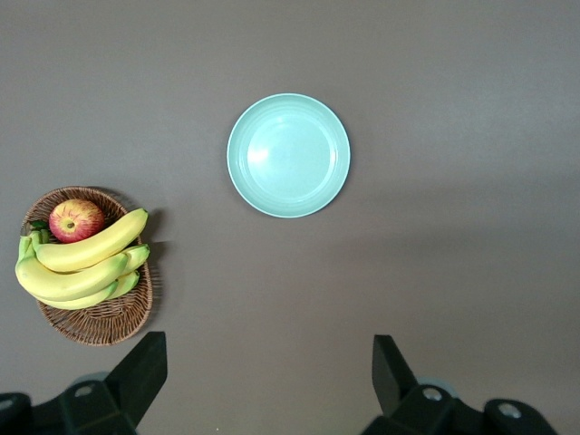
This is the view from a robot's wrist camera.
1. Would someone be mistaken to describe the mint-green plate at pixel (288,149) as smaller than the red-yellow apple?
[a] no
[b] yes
b
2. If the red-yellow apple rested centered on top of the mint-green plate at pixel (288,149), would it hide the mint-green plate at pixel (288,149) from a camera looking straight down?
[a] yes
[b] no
b
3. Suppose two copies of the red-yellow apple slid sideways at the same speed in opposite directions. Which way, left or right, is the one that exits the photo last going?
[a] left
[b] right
b
